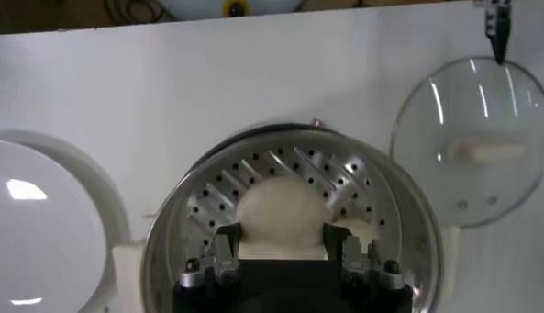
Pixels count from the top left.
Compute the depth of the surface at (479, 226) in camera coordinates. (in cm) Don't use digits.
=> fifty-five centimetres
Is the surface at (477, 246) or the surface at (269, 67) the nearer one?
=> the surface at (269, 67)
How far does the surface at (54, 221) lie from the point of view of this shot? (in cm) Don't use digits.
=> forty-six centimetres
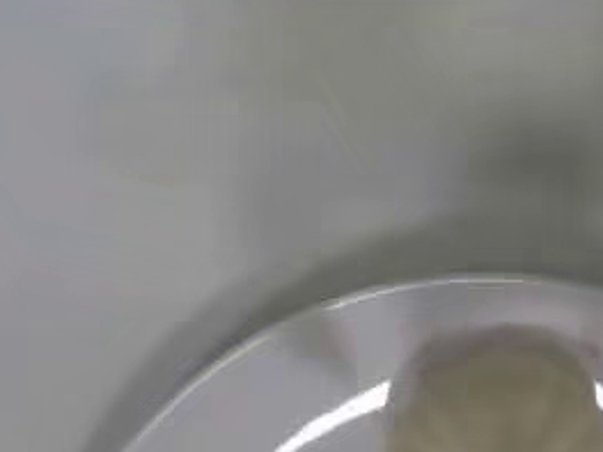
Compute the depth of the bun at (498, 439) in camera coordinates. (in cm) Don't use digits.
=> twenty-six centimetres
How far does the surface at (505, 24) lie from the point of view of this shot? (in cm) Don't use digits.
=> twenty-nine centimetres
